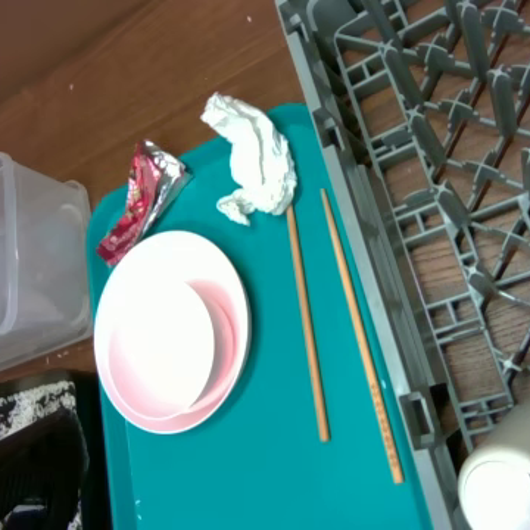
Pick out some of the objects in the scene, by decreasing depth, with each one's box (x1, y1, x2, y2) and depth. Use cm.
1. red snack wrapper: [97, 141, 188, 266], 47.2 cm
2. white plate: [94, 231, 250, 434], 44.9 cm
3. crumpled white tissue: [200, 93, 297, 225], 42.0 cm
4. teal tray: [87, 105, 430, 530], 40.3 cm
5. wooden chopstick: [321, 190, 403, 484], 36.1 cm

